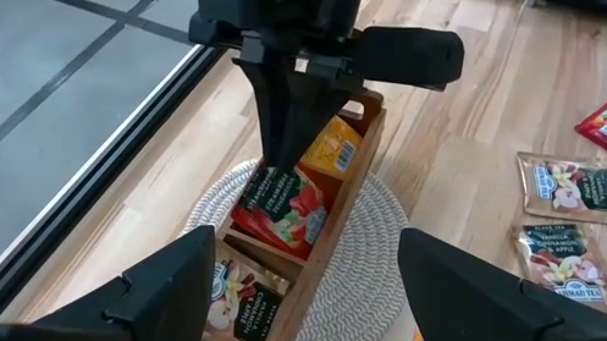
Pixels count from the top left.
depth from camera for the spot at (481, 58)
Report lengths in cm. The depth is 46.6 centimeters.
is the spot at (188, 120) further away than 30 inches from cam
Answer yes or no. No.
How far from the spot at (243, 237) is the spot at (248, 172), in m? I get 0.106 meters.
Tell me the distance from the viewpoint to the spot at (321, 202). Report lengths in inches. 12.6 inches from the camera.
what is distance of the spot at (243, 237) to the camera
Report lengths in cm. Estimated at 28.8 centimeters.
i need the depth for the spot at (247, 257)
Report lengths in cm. Around 29.6 centimeters.
